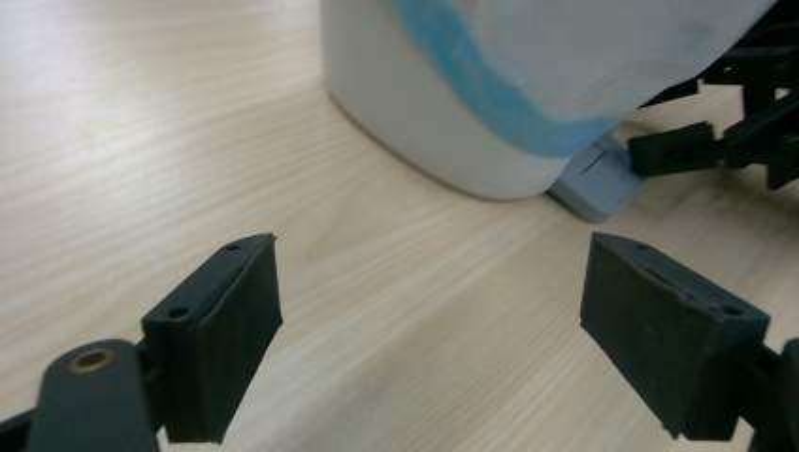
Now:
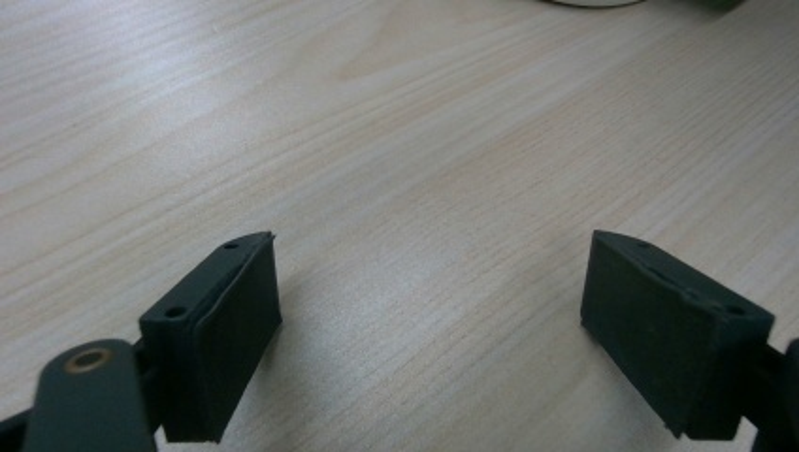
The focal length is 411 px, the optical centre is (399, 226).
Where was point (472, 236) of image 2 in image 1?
[411, 403]
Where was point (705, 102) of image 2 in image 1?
[578, 282]
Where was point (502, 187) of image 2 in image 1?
[434, 358]
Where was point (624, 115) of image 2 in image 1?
[522, 294]
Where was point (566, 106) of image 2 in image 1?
[480, 285]
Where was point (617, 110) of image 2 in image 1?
[517, 289]
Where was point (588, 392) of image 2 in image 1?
out of view
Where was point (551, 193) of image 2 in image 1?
[470, 362]
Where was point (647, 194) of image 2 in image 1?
[539, 362]
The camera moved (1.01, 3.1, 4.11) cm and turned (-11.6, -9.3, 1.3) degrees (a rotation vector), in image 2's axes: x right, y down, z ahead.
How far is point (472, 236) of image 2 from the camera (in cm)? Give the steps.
Match in image 1: (411, 403)
Lens distortion: small
Corrected for the turn = (411, 403) rotated by (11.6, 9.3, -1.3) degrees = (479, 312)
Disparity in y = 312 - 236 = 76 px
Pixels from centre = 312 - 226 = 86 px
Depth = (focal length · move down - pixels from centre · move ahead) / disparity = (411 · 3.1 - 86 · 4.11) / 76 = (1274.1 - 353.46) / 76 = 920.64 / 76 = 12.1 cm
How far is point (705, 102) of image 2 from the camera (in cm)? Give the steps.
Match in image 1: (578, 282)
Lens distortion: small
Corrected for the turn = (578, 282) rotated by (11.6, 9.3, -1.3) degrees = (663, 194)
Disparity in y = 194 - 102 = 92 px
Pixels from centre = 194 - 226 = -32 px
Depth = (focal length · move down - pixels from centre · move ahead) / disparity = (411 · 3.1 - (-32) · 4.11) / 92 = (1274.1 - (-131.52)) / 92 = 1405.62 / 92 = 15.3 cm
